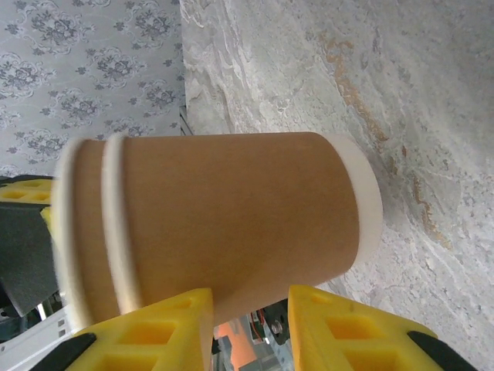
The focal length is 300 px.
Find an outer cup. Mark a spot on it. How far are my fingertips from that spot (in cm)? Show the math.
Where the fingertips would meet: at (251, 300), depth ≈ 9.3 cm
Outer cup: at (231, 216), depth ≈ 9.4 cm
Ahead = object depth - fingertip depth = 9.4 - 9.3 = 0.1 cm
Right of the fingertips ≈ -0.6 cm
Down from the fingertips ≈ -2.6 cm
Total distance = √(ahead² + right² + down²) = √(0.1² + (-0.6)² + (-2.6)²) = 2.7 cm
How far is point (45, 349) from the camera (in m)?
0.299
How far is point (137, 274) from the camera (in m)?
0.082
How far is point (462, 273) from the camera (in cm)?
12.3
